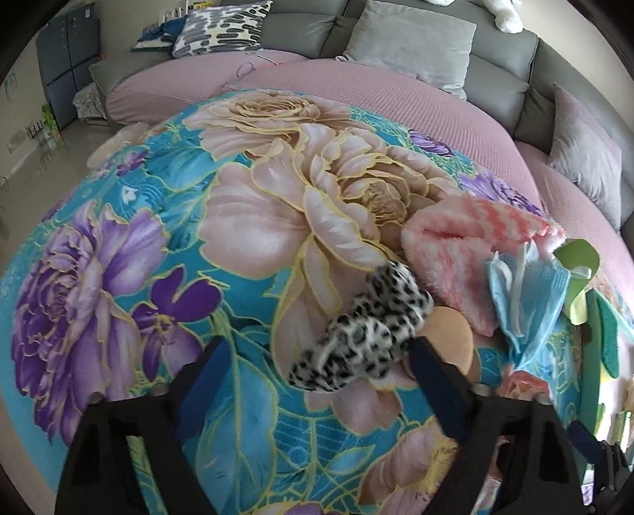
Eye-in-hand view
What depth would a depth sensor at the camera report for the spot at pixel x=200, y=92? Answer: 49.2 cm
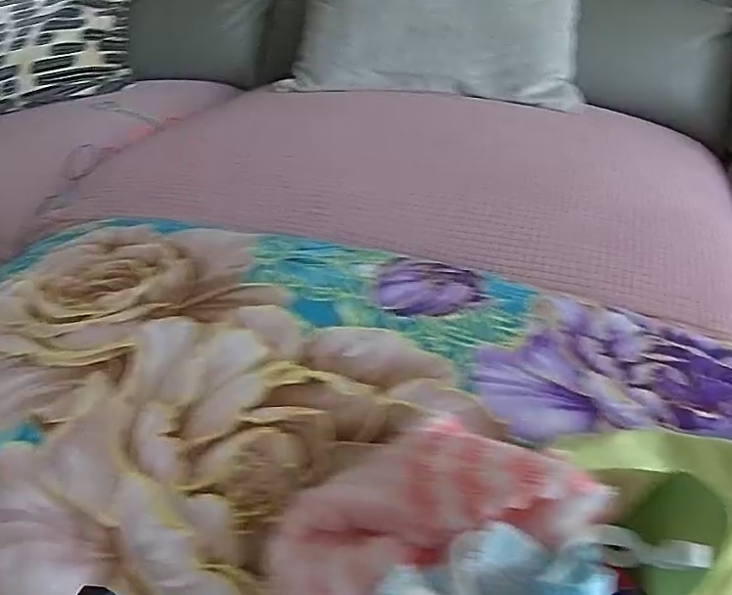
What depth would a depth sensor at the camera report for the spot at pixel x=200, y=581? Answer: 21.5 cm
